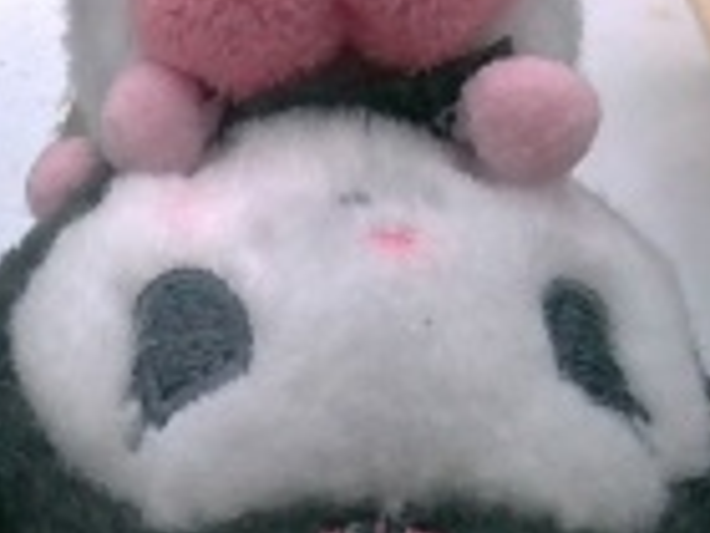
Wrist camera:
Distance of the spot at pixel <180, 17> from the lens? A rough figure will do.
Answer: Around 3 in
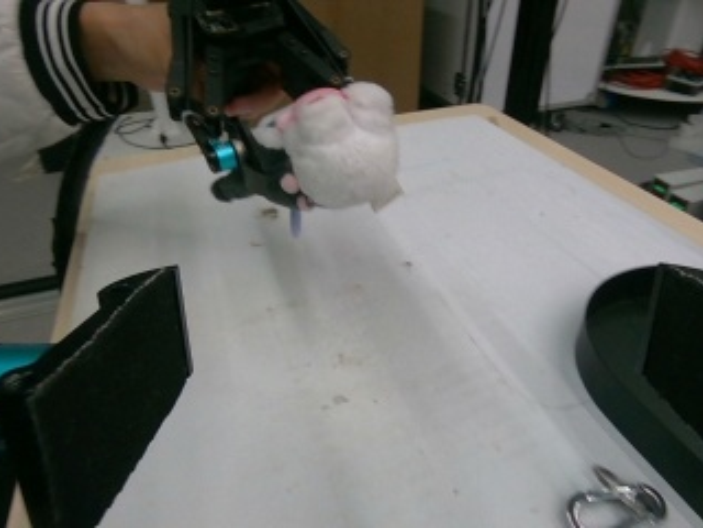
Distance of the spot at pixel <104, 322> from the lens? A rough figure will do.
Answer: Around 3 in
